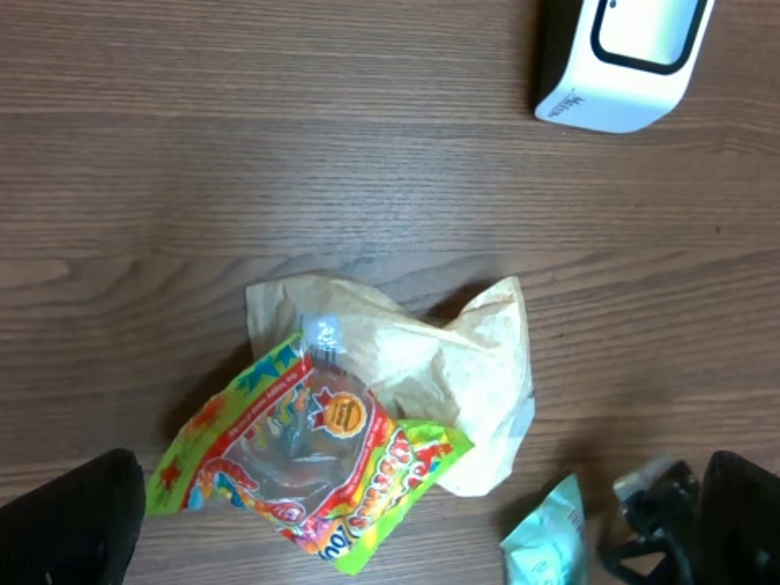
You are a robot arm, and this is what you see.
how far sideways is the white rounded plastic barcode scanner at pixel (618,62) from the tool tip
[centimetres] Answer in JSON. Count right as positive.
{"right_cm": 12.9}
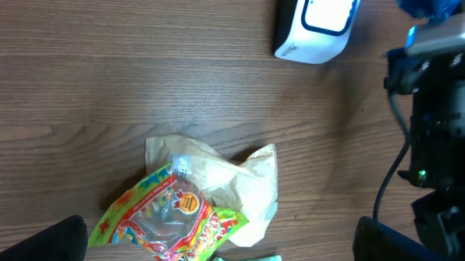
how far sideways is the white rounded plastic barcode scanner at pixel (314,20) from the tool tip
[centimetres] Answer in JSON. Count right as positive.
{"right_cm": 12.8}
